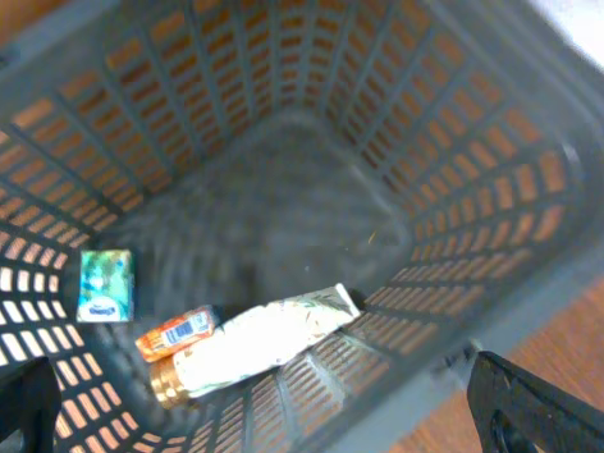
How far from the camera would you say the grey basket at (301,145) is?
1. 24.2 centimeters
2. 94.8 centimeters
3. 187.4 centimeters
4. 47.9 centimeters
4
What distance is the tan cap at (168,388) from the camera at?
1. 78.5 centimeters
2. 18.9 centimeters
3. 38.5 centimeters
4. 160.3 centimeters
3
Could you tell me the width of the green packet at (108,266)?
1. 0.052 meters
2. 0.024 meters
1
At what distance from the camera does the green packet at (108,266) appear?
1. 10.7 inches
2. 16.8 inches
2
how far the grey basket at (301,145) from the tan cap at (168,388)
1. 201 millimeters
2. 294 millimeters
2
